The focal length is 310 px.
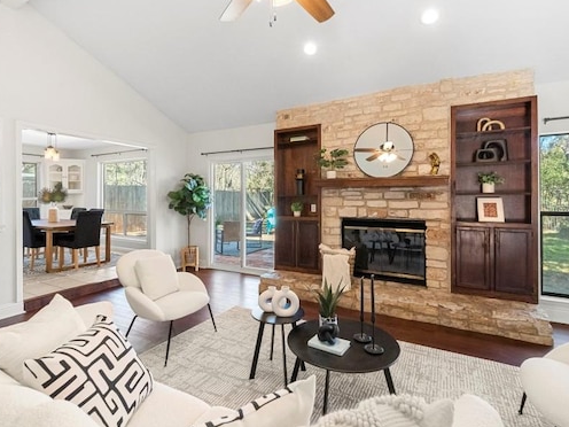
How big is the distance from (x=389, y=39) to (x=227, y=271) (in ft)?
14.1

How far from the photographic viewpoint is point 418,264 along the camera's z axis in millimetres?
3909

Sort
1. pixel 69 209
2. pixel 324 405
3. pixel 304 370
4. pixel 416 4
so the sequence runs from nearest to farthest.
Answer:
1. pixel 324 405
2. pixel 304 370
3. pixel 416 4
4. pixel 69 209

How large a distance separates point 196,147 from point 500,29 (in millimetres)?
4736

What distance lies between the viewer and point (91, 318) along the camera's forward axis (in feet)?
5.33

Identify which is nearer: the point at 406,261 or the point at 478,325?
the point at 478,325

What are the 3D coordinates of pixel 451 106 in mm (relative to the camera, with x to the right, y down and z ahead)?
(1927, -1244, 3651)

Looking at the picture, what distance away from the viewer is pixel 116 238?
23.9ft

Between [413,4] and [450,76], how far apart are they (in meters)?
1.06

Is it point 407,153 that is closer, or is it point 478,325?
point 478,325

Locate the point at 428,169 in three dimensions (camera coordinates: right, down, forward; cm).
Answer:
(170, -53, 374)

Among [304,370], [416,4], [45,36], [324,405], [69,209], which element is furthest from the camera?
[69,209]

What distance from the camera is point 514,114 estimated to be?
11.8ft

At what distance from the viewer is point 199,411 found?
1329 millimetres

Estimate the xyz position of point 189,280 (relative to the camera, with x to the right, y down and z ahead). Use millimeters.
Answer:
(-939, 662, 3051)

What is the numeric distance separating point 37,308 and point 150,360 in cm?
218

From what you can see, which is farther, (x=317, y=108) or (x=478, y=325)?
(x=317, y=108)

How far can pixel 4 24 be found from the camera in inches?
128

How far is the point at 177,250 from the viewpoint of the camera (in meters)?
5.80

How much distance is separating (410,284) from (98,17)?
487 centimetres

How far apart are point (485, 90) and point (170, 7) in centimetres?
354

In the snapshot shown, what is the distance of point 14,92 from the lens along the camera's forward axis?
3384 millimetres

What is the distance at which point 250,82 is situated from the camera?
426 centimetres
